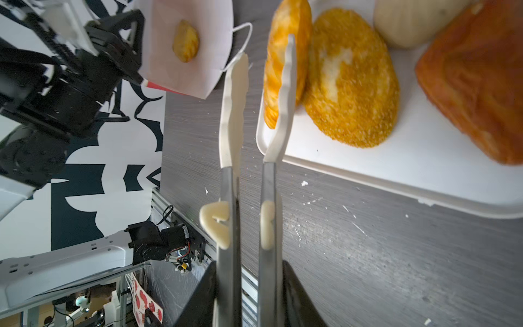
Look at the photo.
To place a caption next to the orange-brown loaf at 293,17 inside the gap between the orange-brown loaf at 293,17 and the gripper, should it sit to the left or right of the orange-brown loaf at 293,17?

Left

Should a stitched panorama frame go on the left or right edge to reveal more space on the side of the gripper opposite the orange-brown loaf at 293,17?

Left

